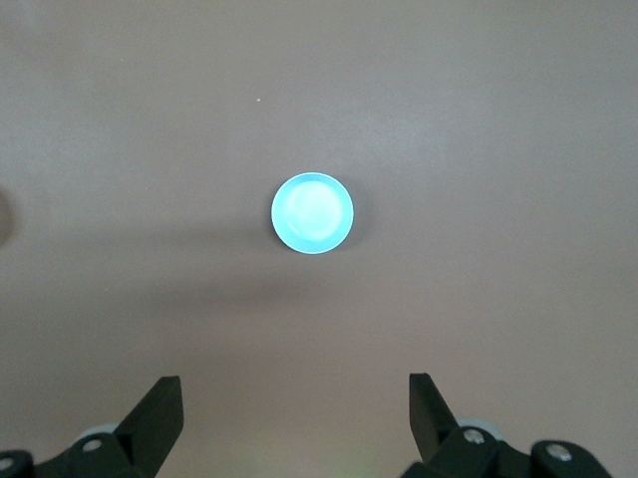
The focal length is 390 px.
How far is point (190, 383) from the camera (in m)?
0.66
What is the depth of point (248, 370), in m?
0.66
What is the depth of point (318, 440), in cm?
68.2
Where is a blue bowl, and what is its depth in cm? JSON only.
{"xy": [312, 214], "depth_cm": 60.9}
